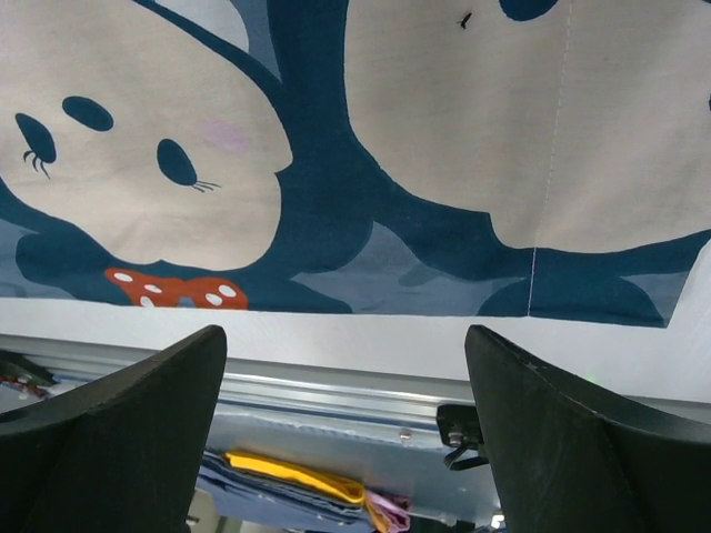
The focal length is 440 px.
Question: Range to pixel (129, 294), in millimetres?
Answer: 246 millimetres

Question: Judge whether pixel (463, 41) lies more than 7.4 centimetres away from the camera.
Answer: Yes

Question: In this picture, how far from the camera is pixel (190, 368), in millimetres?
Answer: 115 millimetres

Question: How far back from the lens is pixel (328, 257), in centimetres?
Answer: 17.9 centimetres

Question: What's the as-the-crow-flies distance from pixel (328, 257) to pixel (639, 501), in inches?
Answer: 5.3 inches

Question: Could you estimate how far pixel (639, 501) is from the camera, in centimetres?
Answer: 6.1 centimetres

